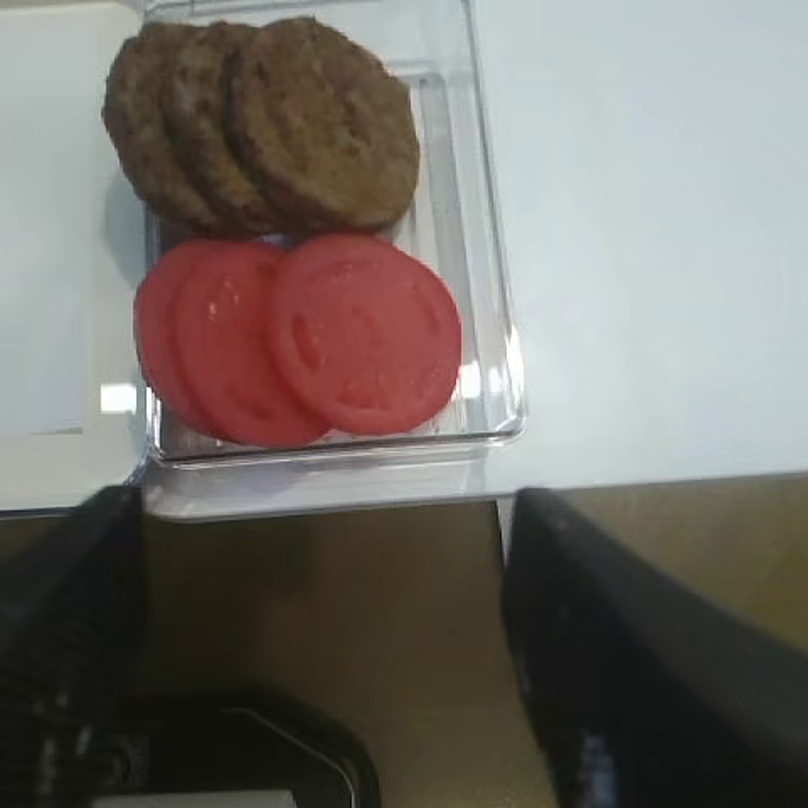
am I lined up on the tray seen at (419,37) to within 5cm Nope
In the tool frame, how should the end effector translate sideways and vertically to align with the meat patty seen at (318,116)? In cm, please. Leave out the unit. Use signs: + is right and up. [-0.2, 4.5]
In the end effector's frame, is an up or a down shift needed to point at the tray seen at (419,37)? up
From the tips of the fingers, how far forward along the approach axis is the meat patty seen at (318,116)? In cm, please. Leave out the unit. 22.7
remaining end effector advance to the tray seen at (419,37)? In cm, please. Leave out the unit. 30.7
